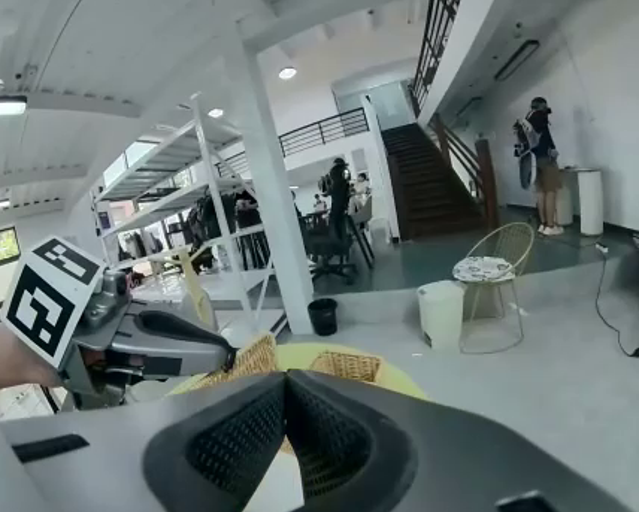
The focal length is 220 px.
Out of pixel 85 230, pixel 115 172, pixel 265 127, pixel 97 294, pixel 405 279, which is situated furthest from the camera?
pixel 115 172

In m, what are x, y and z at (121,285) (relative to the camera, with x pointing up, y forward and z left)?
(-0.029, 0.170, 0.190)

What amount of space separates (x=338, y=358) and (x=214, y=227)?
1315 millimetres

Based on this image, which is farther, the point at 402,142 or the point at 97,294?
the point at 402,142

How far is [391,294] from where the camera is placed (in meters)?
1.853

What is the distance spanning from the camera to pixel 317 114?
6636mm

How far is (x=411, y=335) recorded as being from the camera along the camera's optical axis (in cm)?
168.6

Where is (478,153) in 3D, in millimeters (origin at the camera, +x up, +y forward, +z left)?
(1462, 2801, -2312)

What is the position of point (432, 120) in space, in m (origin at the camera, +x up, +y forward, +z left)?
(3.152, 4.651, -2.700)

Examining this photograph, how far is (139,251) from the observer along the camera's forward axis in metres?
4.667

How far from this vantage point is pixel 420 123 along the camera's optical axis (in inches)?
221.65

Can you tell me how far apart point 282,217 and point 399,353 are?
4.438ft

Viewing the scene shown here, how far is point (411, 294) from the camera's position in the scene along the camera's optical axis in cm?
180.5

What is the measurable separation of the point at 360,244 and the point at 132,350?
2450 millimetres

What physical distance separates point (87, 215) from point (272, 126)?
4.818 metres

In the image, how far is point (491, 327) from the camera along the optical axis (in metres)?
1.480

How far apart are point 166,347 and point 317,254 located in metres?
2.071

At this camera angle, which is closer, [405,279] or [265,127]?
[265,127]

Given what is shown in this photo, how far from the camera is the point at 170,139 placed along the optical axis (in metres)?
1.364

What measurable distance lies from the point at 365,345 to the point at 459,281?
0.834 m

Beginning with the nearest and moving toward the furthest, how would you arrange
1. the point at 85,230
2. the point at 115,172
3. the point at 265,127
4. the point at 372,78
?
the point at 265,127 < the point at 85,230 < the point at 115,172 < the point at 372,78

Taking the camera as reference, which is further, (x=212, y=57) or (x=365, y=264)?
(x=365, y=264)

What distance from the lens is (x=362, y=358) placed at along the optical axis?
1.275 ft
